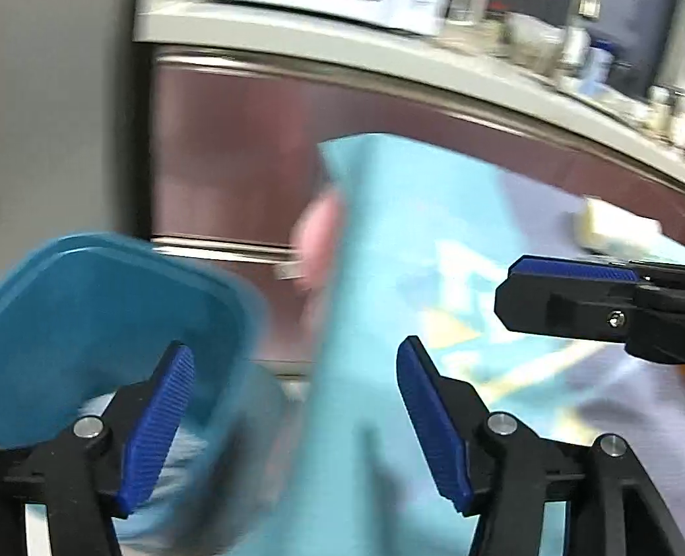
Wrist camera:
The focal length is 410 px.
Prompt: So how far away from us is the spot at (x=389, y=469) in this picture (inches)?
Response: Around 5.9 inches.

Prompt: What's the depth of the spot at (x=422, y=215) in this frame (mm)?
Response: The depth is 305 millimetres.

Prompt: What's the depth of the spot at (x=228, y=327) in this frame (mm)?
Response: About 269 millimetres from the camera.

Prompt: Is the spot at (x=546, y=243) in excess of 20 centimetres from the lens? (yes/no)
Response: yes

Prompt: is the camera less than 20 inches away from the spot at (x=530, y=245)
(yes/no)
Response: yes

